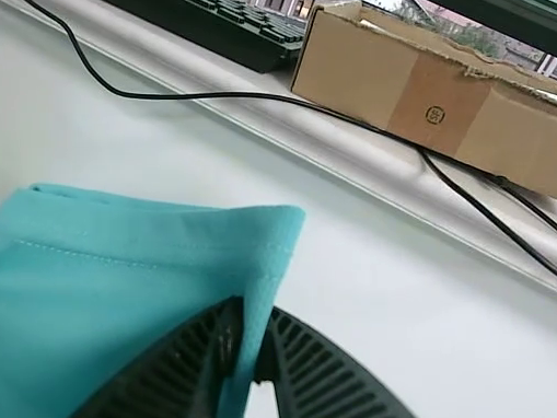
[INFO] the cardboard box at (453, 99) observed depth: 27.3 cm
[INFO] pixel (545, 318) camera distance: 29.1 cm
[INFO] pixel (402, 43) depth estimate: 27.0 cm
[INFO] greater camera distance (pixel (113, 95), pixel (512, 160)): Pixel (113, 95)
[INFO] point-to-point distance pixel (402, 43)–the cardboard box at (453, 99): 4.2 cm
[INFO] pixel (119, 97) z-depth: 35.3 cm
